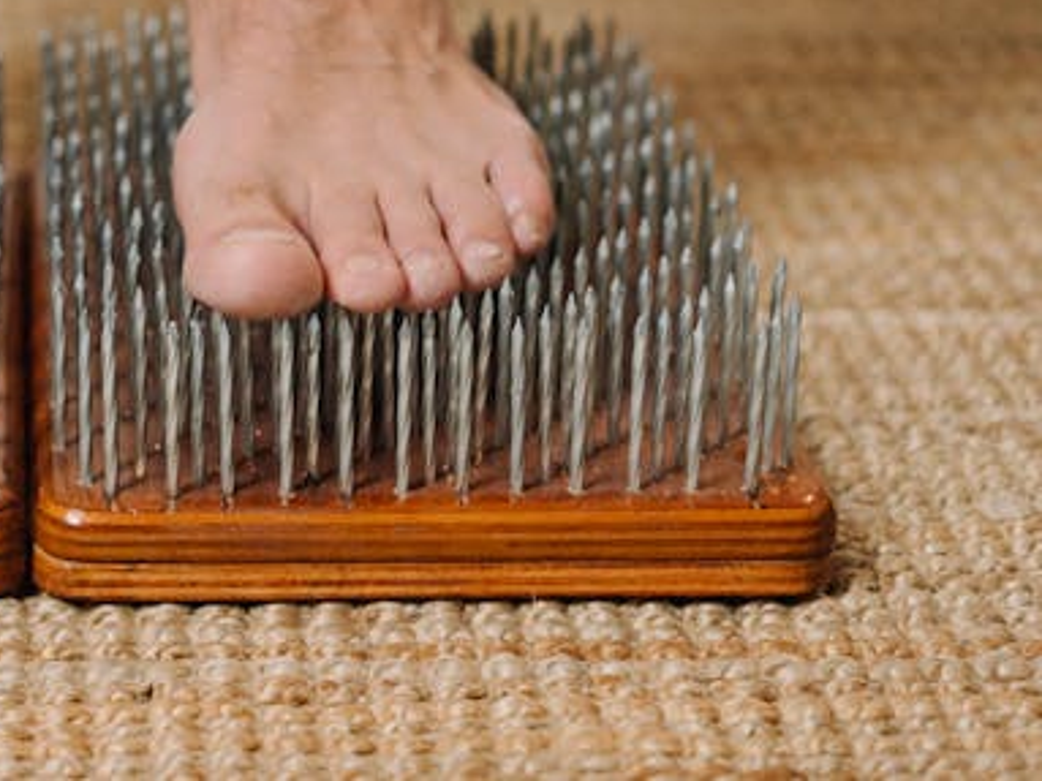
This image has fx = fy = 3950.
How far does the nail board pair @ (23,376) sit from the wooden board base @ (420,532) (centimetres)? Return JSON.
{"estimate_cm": 13.3}
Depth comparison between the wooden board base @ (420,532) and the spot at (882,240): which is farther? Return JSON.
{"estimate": "spot at (882,240)"}
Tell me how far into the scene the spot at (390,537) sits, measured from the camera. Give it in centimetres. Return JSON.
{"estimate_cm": 95.9}
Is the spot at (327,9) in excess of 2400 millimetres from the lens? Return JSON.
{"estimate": false}
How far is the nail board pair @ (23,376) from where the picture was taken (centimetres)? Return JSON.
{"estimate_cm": 104.4}
